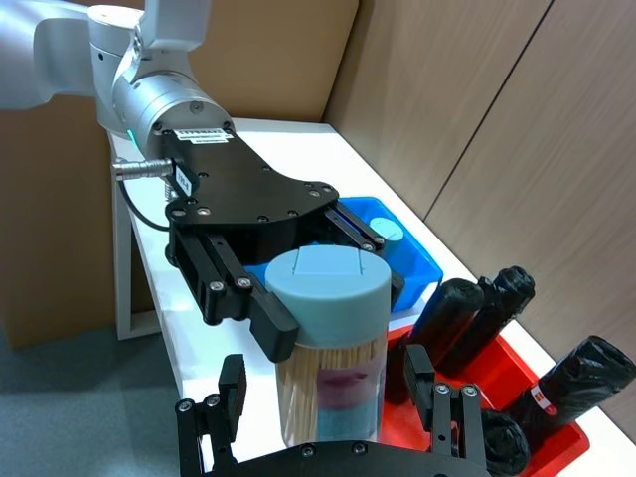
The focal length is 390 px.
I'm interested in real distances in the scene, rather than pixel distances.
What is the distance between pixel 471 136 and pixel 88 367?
102.7 cm

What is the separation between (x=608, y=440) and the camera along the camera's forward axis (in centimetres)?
48.4

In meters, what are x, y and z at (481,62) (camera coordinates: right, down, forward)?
(0.259, -0.278, 0.609)

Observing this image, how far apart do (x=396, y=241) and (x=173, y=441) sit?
75.6cm

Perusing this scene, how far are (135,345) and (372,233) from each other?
1.046 meters

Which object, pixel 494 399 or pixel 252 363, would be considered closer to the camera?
pixel 252 363

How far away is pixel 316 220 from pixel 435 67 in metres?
0.602

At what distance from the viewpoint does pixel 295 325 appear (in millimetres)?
132

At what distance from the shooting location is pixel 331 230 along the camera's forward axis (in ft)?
0.635

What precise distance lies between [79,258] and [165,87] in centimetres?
80.1

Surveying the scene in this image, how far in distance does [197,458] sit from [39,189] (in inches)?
31.31

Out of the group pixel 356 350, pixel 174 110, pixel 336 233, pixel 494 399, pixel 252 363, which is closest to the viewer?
pixel 356 350

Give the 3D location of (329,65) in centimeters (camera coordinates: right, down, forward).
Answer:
(3.0, -38.9, 87.0)

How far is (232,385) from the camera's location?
0.477ft

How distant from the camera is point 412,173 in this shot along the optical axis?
758 mm

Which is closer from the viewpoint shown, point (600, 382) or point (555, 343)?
point (600, 382)

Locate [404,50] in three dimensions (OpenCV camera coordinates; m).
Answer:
(0.167, -0.355, 0.730)

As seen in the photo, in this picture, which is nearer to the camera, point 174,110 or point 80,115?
point 174,110

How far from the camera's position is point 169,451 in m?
0.894

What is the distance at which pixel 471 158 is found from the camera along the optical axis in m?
0.646

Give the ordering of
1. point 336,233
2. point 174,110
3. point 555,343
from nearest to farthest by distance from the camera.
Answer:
point 336,233, point 174,110, point 555,343

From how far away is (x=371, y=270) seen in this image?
149mm

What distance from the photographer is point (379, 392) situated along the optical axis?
158 millimetres
